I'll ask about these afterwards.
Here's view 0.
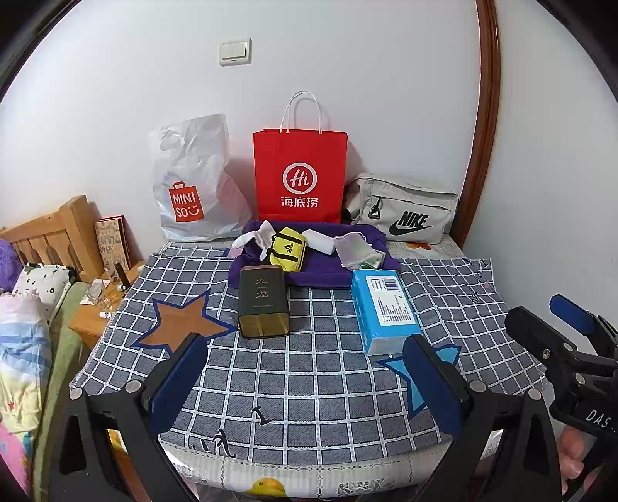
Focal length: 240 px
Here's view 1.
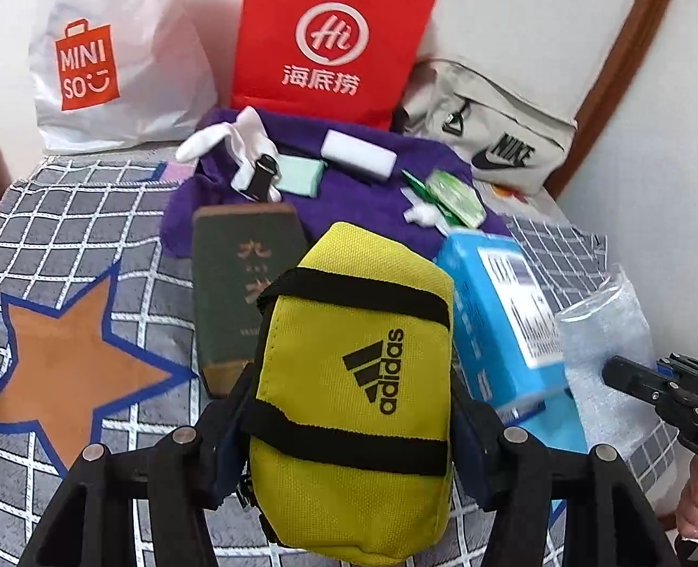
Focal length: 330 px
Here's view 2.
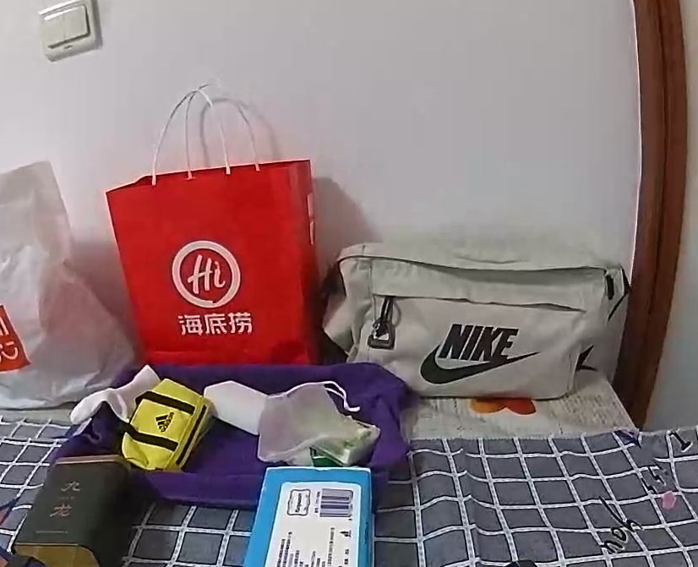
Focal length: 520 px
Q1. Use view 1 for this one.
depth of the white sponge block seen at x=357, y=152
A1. 0.345 metres.

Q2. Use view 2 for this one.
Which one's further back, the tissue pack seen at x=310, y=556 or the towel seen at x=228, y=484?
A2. The towel.

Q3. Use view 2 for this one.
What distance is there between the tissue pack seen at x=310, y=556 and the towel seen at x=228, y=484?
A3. 0.140 metres.

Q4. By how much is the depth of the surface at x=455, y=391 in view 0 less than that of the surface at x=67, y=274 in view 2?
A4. 0.532 metres.

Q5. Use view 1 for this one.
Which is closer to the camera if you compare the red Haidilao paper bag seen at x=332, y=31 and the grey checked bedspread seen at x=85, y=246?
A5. The grey checked bedspread.

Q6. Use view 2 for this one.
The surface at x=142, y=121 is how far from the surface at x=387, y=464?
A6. 0.552 metres.

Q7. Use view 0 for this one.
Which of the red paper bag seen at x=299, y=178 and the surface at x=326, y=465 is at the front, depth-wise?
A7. The surface at x=326, y=465.

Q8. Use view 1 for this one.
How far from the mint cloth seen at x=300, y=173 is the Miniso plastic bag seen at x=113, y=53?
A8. 0.253 metres.

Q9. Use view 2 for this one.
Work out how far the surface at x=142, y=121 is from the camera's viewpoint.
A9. 0.666 metres.

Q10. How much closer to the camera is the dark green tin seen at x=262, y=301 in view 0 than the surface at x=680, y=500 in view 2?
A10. 0.058 metres.

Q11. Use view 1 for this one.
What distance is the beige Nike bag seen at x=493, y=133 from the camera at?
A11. 0.434 metres.

